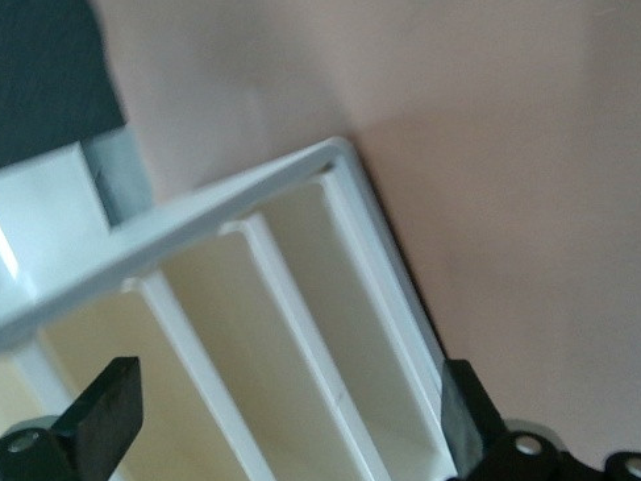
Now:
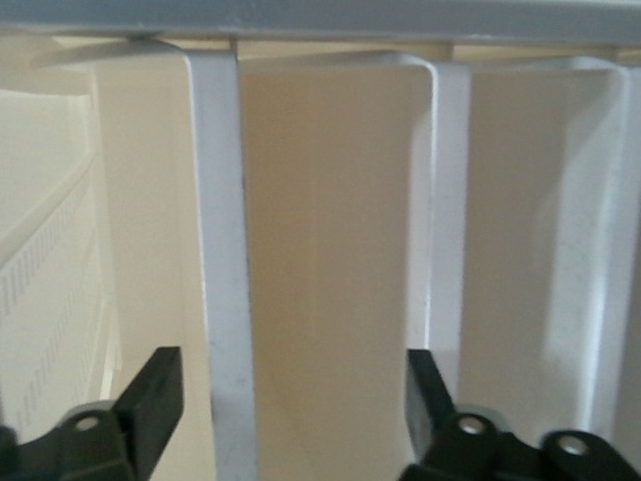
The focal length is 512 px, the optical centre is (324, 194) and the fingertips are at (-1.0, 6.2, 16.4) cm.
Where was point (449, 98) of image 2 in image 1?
[158, 294]
